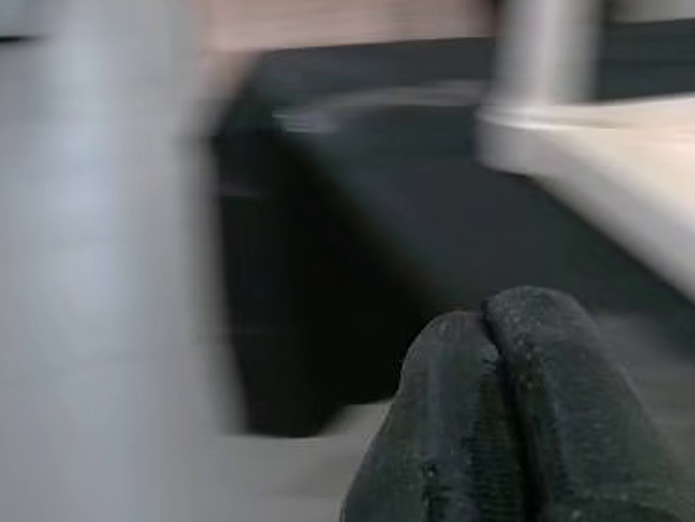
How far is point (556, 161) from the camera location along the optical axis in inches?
19.44

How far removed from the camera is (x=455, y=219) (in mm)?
463

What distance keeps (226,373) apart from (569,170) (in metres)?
0.630

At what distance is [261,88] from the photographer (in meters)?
0.800

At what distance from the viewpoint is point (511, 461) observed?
0.066 m

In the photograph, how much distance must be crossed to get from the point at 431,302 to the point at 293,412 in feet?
2.022

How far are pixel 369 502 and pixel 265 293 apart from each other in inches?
32.44

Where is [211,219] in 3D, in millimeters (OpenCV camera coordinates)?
(-151, -48, 889)

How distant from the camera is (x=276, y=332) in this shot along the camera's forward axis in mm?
915

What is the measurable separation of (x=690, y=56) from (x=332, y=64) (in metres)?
0.396

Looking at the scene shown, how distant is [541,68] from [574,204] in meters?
0.098

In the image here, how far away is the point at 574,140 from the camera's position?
1.620ft

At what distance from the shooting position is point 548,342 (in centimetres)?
7.8

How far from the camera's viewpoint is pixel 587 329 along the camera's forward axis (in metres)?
0.083

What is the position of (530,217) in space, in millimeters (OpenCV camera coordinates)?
(112, -27, 460)

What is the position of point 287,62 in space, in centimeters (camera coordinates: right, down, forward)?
(-6.2, -21.2, 82.4)

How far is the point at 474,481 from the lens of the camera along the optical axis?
0.207ft
